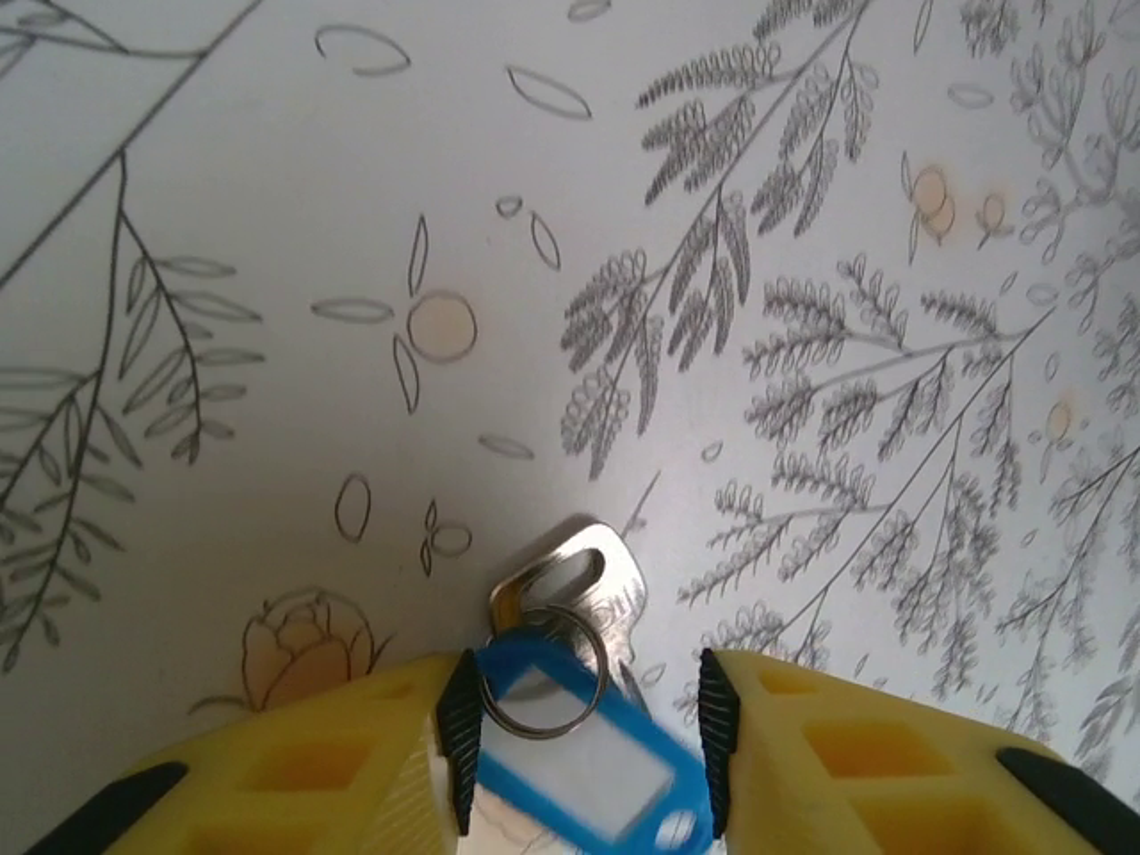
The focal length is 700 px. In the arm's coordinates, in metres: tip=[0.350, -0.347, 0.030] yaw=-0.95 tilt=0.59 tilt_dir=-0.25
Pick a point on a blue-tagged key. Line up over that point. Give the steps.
Blue-tagged key: at (597, 759)
Where the gripper would land: (556, 655)
Error right in the image ≈ 0.008 m
Error up in the image ≈ -0.020 m
Image right, in the arm's axes = (cos(yaw), sin(yaw)) = (cos(-0.95), sin(-0.95)) = (0.582, -0.813)
Image up, in the arm's axes = (-sin(yaw), cos(yaw)) = (0.813, 0.582)
Move = error right × image right + error up × image up = 0.008 × (0.582, -0.813) + (-0.020) × (0.813, 0.582) = (-0.012, -0.018) m
Goal = tip + move = (0.350, -0.347) + (-0.012, -0.018) = (0.338, -0.365) m
Distance to move = √((-0.012)² + (-0.018)²) = 0.022 m
Lined up before the move (within 0.02 m)? 0.022 ≥ 0.02, so no
